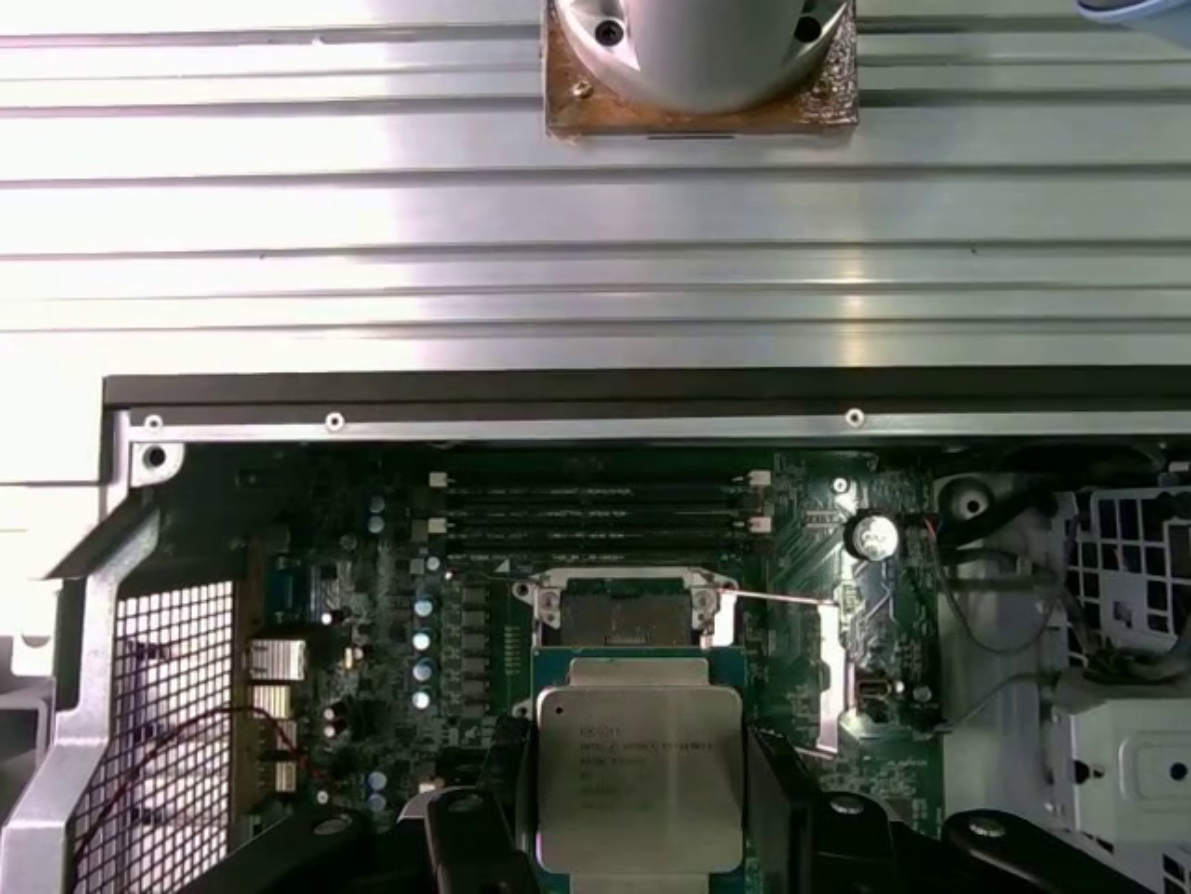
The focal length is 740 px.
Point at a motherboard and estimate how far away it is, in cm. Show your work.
Position in the image: (456, 587)
Edges: (250, 668), (938, 668)
Apparent span = 938 - 250 = 688 px
Actual span ≈ 30.3 cm
Depth = focal length · actual span / apparent span = 740 · 30.3 / 688 = 32.6 cm
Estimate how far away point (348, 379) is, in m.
0.196
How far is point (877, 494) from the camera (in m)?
0.340
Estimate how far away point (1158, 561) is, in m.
0.283
